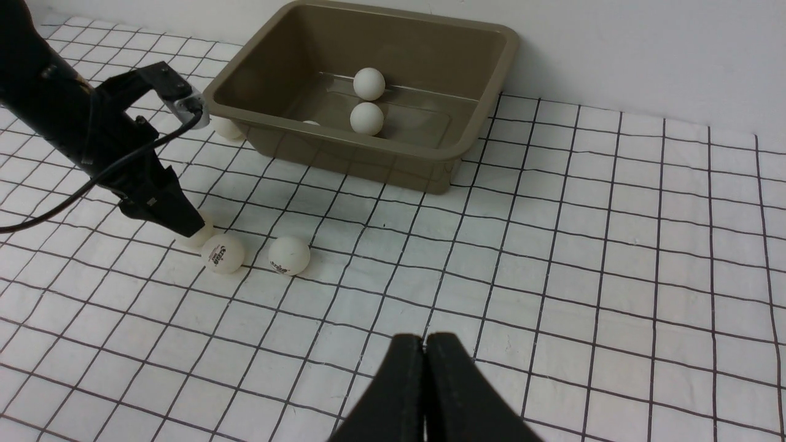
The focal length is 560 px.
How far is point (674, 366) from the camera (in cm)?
46.3
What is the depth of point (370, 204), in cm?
60.5
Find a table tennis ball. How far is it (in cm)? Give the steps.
Position in the image: (287, 255)
Opposite edges: (268, 256), (309, 256)
Span in the image = 309 − 268 = 41 px
Physical span ≈ 3.9 cm
Distance from the camera = focal length × physical span / span in the image = 560 × 3.9 / 41 = 53.3 cm
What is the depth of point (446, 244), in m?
0.56
